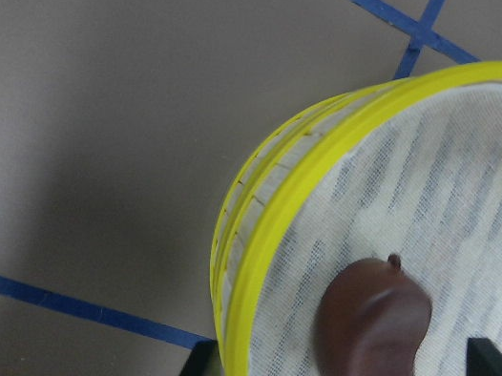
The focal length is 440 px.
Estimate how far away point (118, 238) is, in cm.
25.4
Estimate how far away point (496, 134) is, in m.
0.205
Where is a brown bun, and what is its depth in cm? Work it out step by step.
Pixel: (372, 344)
Edge pixels: (315, 321), (421, 343)
Size in pixels = √((421 - 315)² + (343 - 321)²) = 108 px
Real size ≈ 4.3 cm
Distance from the camera = focal length × real size / size in pixels = 440 × 4.3 / 108 = 17.5 cm
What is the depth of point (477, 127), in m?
0.201
